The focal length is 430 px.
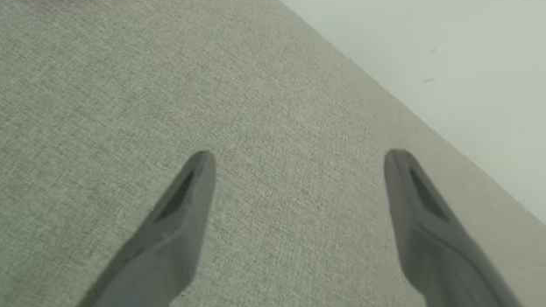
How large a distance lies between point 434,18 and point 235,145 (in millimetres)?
451

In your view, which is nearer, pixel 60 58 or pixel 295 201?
pixel 60 58

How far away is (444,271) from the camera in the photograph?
0.074m

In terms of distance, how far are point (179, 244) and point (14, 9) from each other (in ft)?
0.603

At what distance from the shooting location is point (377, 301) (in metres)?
0.242

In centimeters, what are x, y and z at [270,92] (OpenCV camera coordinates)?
(0.0, -4.2, 29.5)

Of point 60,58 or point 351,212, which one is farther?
point 351,212

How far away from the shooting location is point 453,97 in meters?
0.641

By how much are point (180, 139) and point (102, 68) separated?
52 millimetres

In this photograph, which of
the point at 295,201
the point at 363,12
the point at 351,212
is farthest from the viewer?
the point at 363,12

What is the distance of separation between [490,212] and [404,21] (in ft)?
0.963

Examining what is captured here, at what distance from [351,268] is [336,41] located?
0.444 meters

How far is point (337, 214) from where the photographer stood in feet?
0.861

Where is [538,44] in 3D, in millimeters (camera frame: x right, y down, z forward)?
(372, -153, 571)

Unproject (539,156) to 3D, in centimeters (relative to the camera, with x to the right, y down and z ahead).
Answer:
(43.9, 0.5, 67.3)

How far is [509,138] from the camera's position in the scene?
66.3cm

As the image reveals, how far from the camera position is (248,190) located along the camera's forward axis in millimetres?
230

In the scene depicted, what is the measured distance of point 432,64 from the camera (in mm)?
614

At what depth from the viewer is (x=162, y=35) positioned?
0.261 metres

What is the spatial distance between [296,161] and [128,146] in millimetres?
106

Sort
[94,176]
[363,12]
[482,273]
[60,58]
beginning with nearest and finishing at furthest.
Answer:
[482,273] → [94,176] → [60,58] → [363,12]

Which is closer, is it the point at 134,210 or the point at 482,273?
the point at 482,273

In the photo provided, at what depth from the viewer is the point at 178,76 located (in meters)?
0.247
